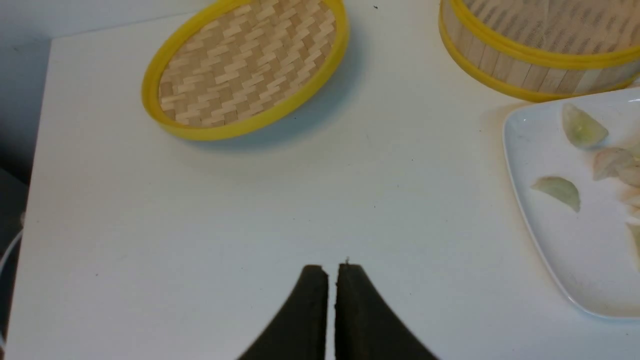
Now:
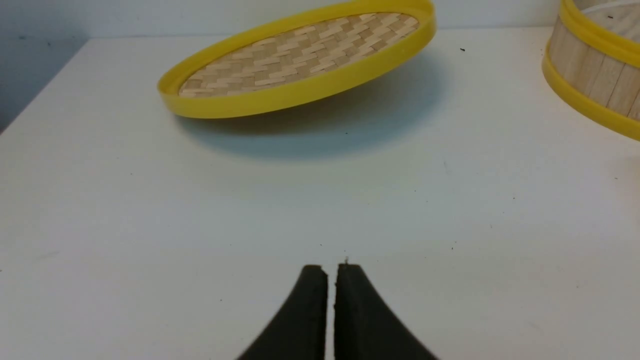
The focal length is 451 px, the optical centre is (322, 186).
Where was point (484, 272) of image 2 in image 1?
[395, 219]
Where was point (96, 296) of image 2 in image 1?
[166, 279]
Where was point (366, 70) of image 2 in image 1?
[303, 97]
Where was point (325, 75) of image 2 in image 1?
[275, 110]
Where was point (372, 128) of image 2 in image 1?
[314, 110]
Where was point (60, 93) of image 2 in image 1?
[58, 111]
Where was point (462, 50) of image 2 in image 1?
[375, 8]
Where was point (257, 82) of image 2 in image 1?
[218, 80]
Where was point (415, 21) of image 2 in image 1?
[333, 17]
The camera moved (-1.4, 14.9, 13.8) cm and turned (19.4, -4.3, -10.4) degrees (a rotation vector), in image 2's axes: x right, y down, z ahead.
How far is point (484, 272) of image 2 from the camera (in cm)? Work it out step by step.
Same point in image 1: (395, 219)
Lens distortion: small
Without the rotation = (395, 219) rotated by (-19.4, 4.3, 10.4) degrees = (416, 402)
Parallax in y = 402 − 272 = 130 px
Pixels from centre = 402 − 186 = 216 px
Depth = (focal length × move down − pixels from centre × move ahead) / parallax = (451 × 14.9 − 216 × 13.8) / 130 = (6719.9 − 2980.8) / 130 = 3739.1 / 130 = 28.8 cm
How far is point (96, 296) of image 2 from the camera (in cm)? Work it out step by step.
Same point in image 1: (166, 279)
Lens distortion: small
Without the rotation = (166, 279) rotated by (-19.4, 4.3, 10.4) degrees = (156, 420)
Parallax in y = 420 − 296 = 124 px
Pixels from centre = 420 − 186 = 234 px
Depth = (focal length × move down − pixels from centre × move ahead) / parallax = (451 × 14.9 − 234 × 13.8) / 124 = (6719.9 − 3229.2) / 124 = 3490.7 / 124 = 28.2 cm
